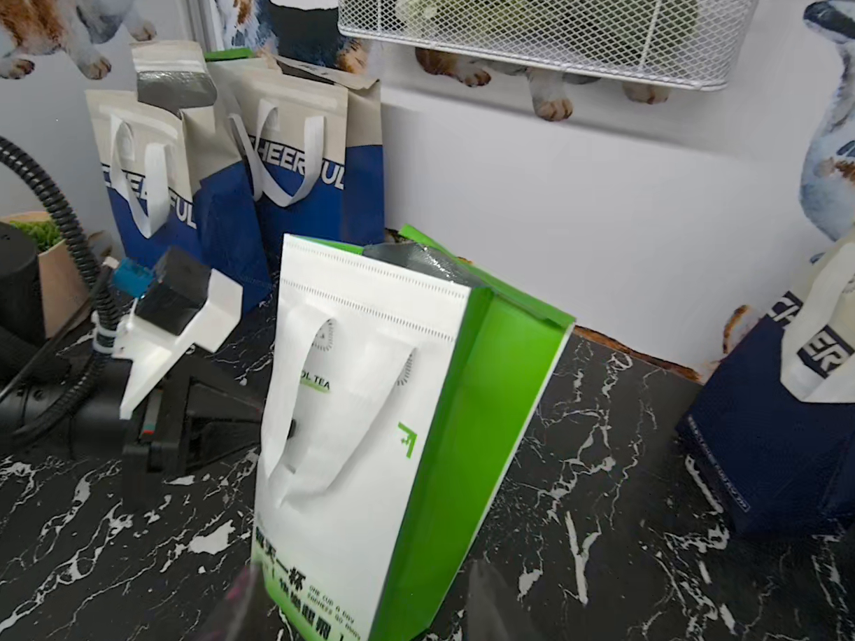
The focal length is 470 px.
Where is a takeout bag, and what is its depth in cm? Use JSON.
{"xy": [173, 168], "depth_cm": 54.0}
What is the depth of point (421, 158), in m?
0.705
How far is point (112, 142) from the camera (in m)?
0.579
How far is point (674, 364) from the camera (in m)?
0.623
